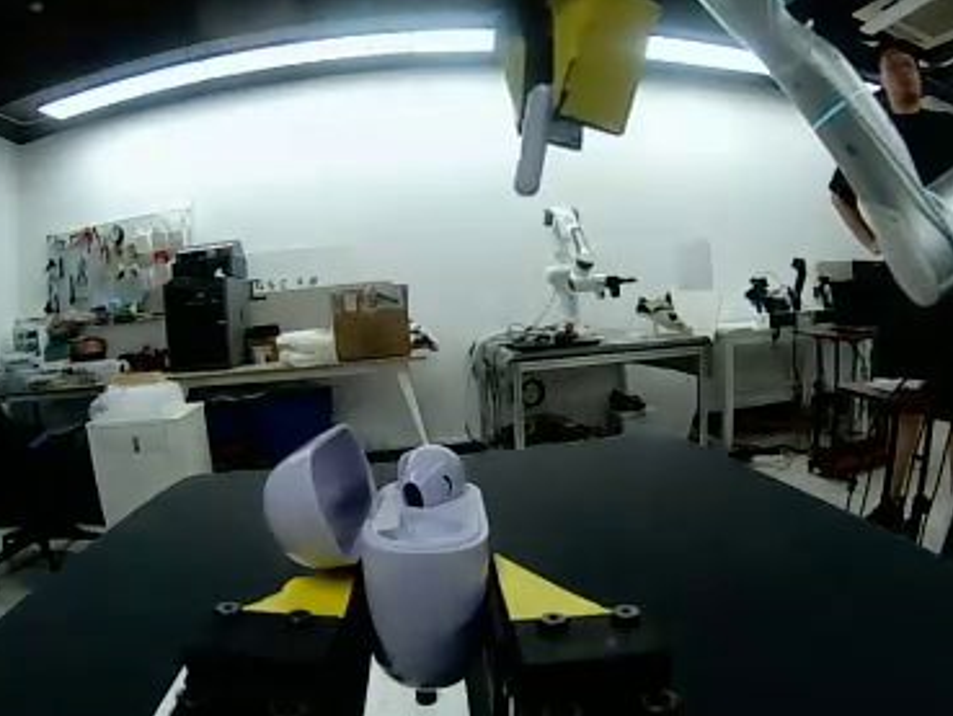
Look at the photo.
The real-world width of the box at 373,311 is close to 0.34 m.
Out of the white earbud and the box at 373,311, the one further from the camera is the box.
